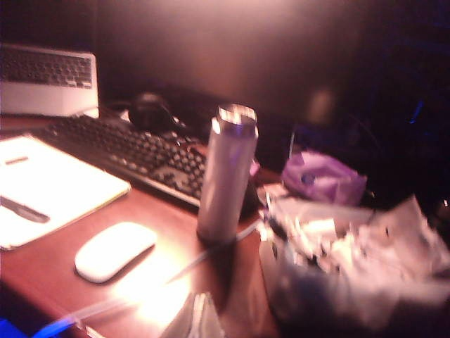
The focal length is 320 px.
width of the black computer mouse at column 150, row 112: 9 cm
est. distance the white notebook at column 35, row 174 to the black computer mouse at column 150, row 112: 29 cm
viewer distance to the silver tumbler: 43 cm
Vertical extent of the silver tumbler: 20 cm
